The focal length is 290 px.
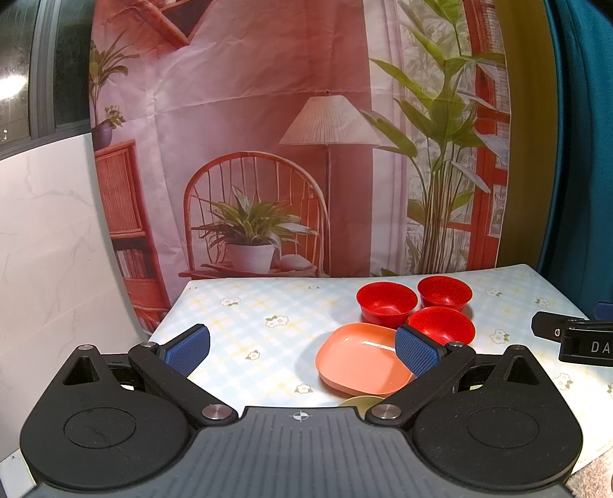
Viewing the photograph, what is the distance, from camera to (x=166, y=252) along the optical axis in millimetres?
846

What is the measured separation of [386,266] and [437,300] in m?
0.23

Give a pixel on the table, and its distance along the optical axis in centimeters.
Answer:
(238, 326), 55.4 centimeters

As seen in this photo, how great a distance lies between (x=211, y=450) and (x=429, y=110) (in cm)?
76.1

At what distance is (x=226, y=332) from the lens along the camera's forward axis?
1.766 feet

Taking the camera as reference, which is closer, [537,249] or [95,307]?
[537,249]

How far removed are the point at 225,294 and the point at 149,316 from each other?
0.51m

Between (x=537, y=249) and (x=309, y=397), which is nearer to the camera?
(x=309, y=397)

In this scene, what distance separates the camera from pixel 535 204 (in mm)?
700

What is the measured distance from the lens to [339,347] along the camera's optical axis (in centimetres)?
46.8

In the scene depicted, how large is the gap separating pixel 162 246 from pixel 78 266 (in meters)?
0.41

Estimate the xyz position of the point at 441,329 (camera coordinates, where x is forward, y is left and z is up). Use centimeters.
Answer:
(47.4, -24.8, -14.6)

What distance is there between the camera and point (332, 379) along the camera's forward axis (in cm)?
40.7

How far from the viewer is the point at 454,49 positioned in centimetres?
53.1

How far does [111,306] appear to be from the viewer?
982mm

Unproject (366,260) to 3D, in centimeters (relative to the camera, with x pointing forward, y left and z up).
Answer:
(79.5, -16.7, -3.2)

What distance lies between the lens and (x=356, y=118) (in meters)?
0.64

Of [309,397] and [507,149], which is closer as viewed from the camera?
[309,397]
